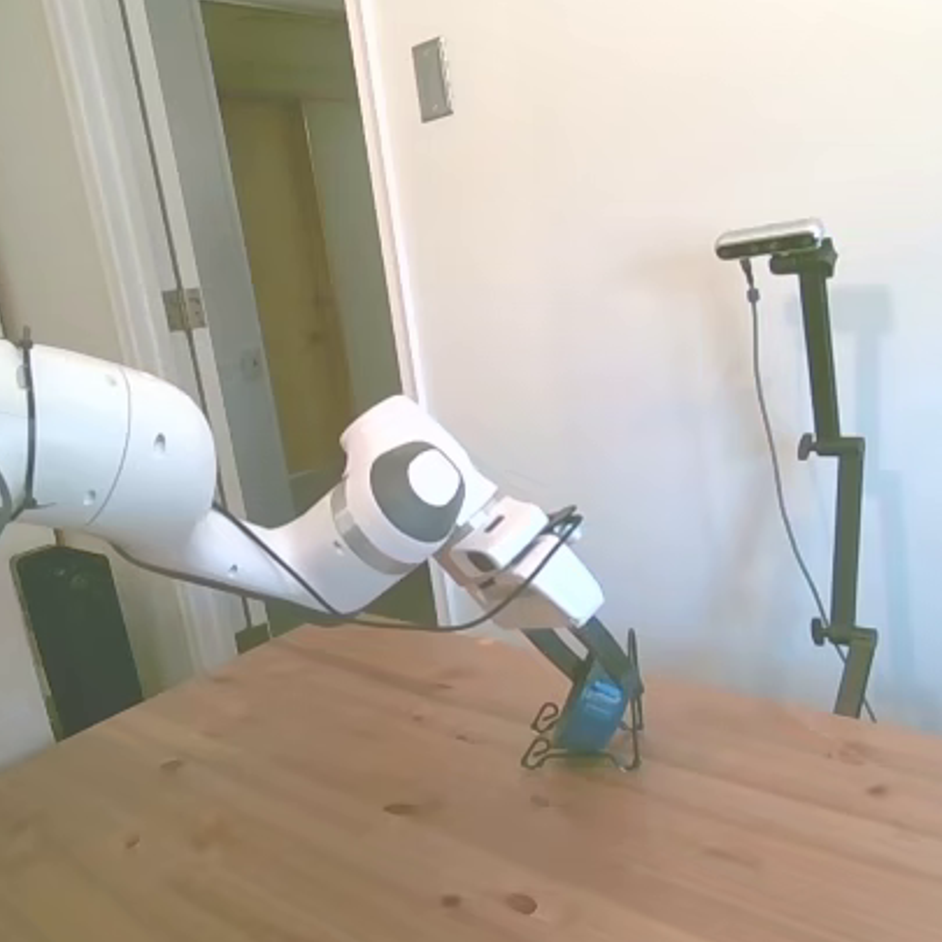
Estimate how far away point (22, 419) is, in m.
0.499
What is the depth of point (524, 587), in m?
0.802
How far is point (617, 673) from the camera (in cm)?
81.4
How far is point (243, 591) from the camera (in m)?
0.729
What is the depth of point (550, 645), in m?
0.896
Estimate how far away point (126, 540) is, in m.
0.590
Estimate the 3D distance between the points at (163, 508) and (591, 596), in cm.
35.9
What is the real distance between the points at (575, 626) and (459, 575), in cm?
11.4
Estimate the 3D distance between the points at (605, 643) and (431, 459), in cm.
22.8
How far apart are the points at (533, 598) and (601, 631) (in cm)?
6.8
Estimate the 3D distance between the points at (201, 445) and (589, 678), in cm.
48.2
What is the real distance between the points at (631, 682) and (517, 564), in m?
0.162
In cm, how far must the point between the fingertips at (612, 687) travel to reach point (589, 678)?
4.1
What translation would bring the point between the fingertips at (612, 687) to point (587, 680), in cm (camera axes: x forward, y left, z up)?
3.6, 2.0, 0.0
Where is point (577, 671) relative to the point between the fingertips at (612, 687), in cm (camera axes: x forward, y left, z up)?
3.4, 2.9, 0.9
